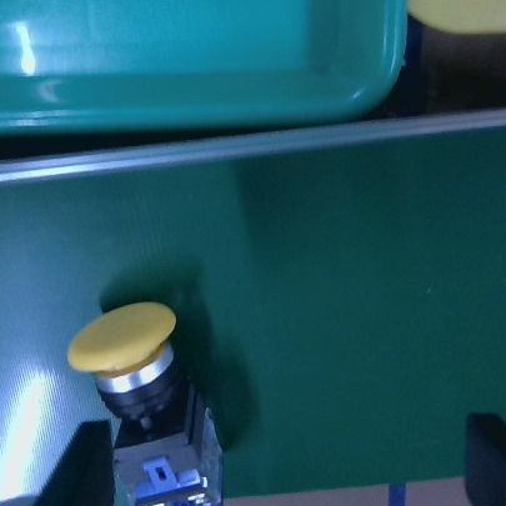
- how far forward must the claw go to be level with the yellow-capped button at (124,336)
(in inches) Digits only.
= 1.3
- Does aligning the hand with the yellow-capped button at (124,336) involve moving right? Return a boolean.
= false
